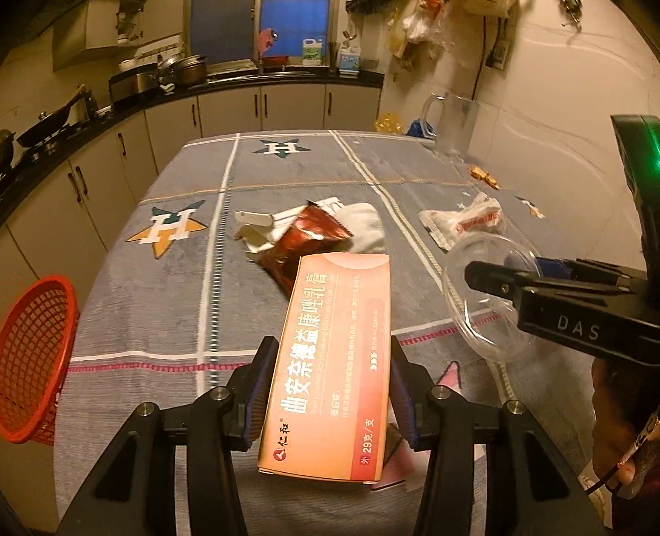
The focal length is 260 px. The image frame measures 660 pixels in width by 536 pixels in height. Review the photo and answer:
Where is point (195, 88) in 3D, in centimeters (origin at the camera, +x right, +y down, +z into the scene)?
(-77.1, -103.8, 108.9)

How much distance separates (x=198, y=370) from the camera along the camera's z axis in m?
0.150

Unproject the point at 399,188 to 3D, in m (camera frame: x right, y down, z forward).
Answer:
(0.100, -0.116, 0.357)

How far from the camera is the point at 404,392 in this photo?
80 millimetres

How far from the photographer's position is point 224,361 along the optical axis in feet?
0.520

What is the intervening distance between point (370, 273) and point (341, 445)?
7.8 centimetres

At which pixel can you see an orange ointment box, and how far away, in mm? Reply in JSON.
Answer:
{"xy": [332, 357], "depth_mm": 100}

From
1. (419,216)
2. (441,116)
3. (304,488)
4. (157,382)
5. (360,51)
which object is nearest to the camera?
(304,488)

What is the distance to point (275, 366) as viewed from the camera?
0.098m

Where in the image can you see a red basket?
(31, 357)

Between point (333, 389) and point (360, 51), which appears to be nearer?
point (333, 389)

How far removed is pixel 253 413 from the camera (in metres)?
0.074

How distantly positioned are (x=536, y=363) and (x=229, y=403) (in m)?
0.241

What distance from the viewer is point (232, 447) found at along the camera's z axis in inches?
2.43

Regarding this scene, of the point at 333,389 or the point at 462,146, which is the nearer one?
the point at 333,389

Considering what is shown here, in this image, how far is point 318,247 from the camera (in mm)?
183

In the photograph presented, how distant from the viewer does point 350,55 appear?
137.6cm

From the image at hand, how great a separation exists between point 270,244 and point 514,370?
0.775 ft

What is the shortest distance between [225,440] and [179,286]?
175mm
